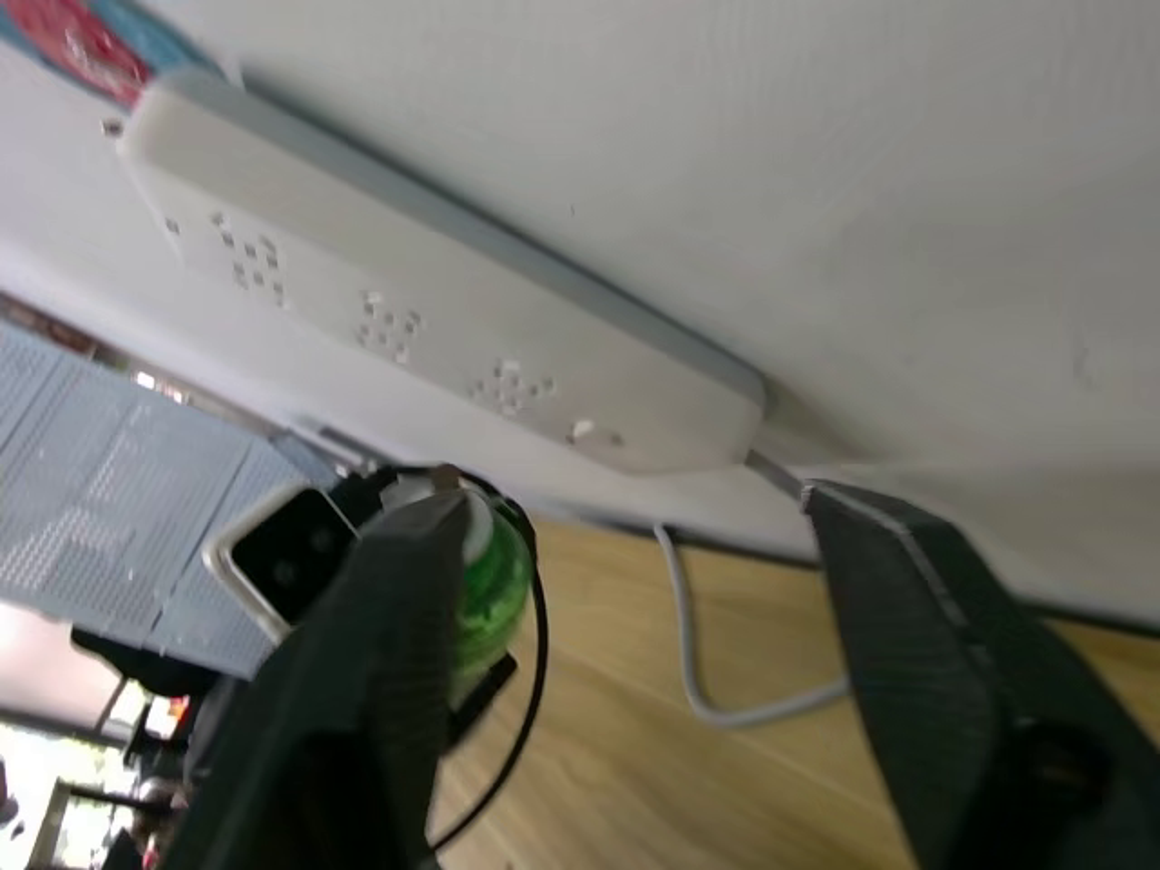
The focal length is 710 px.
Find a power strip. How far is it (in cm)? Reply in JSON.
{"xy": [454, 309], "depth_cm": 17.9}
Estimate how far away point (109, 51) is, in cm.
17.7
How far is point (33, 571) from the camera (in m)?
1.235
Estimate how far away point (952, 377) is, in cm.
16.3
